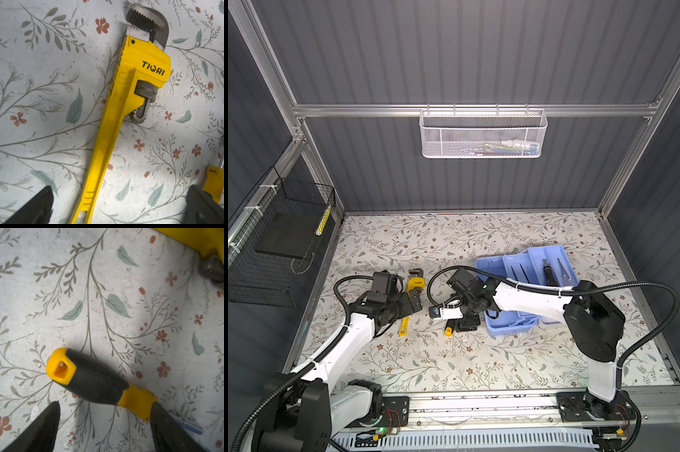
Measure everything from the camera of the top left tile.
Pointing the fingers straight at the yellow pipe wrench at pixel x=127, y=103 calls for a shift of 1 cm to the right and 3 cm up.
